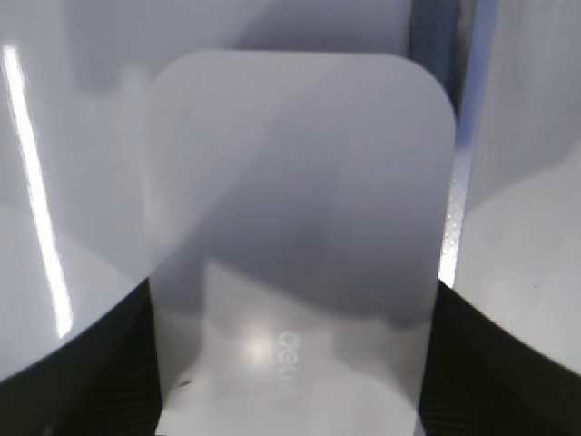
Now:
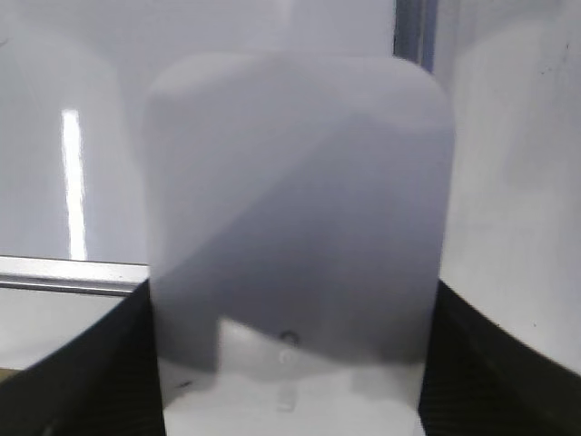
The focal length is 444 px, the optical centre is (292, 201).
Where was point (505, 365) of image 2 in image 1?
on the gripper
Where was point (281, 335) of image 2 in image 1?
moved
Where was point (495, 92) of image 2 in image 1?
[569, 163]
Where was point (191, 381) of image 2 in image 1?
moved
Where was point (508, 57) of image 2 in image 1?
out of view
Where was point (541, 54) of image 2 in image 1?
out of view
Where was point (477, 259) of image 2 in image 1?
hidden
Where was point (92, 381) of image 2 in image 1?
on the gripper
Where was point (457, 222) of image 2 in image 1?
hidden
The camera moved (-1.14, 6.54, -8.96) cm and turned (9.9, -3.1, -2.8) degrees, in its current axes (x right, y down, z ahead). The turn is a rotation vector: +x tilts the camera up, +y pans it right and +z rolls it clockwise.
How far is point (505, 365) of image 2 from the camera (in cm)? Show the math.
Match in image 1: it moves with the camera, so can't triangulate
Depth ≈ 7.3 cm
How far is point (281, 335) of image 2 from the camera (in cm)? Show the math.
Match in image 1: it moved, so can't triangulate
Depth ≈ 9.6 cm
